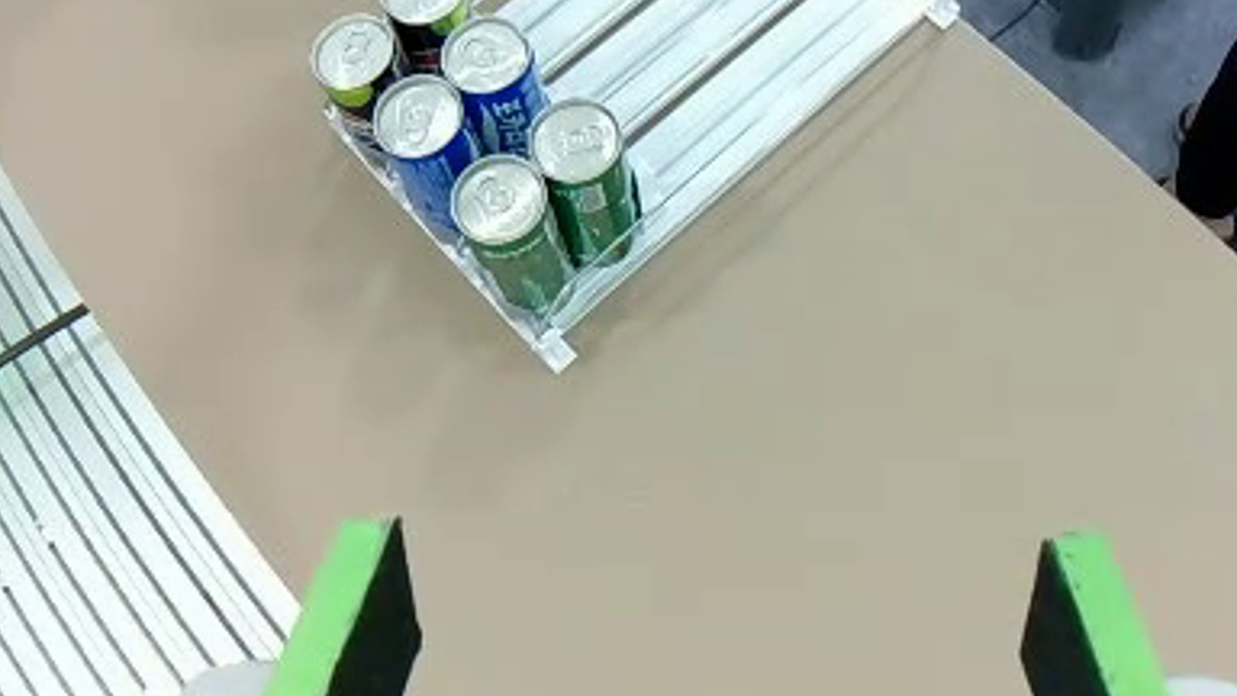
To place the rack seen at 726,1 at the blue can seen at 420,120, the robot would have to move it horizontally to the left in the image.
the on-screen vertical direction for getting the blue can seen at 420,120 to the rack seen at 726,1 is up
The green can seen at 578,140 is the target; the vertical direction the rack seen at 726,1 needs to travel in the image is down.
